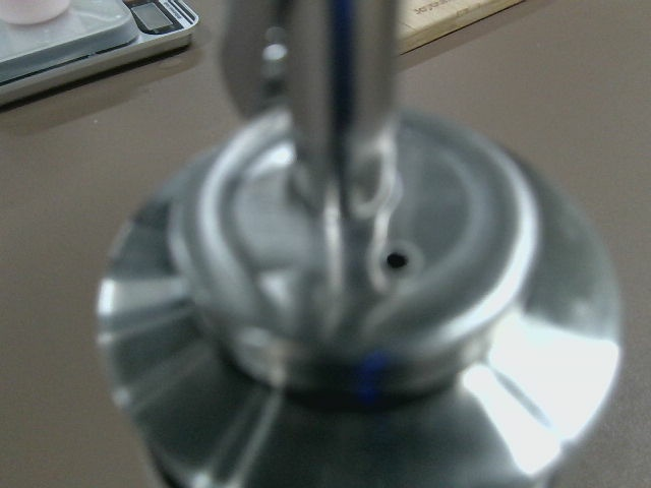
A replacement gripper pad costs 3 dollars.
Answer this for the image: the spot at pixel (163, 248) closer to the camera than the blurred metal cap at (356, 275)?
No.
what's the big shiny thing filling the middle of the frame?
a metal lid with a handle
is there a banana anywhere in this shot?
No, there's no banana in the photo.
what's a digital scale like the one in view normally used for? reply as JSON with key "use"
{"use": "weighing things"}
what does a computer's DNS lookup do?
It translates a domain name into an IP address.
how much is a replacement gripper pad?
A replacement gripper pad costs 3 dollars.
